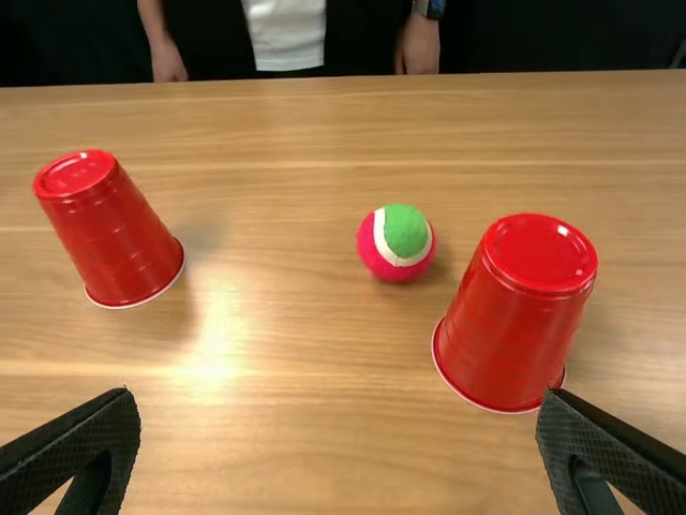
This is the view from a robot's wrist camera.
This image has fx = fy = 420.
Relative to the camera, the red cup located at (515, 311) sits at a depth of 23 cm.
The scene depth at the spot at pixel (337, 137) is 54 cm.
Along the camera's viewing axis, the spot at pixel (38, 406) is 31 cm out.
Measured from the camera, the farther of the spot at pixel (370, 442) and the spot at pixel (432, 30) is the spot at pixel (432, 30).
How much farther the spot at pixel (620, 45) is than the spot at pixel (465, 326) from the camera: 50 cm.
The camera sees the spot at pixel (62, 34) at a depth of 73 cm.
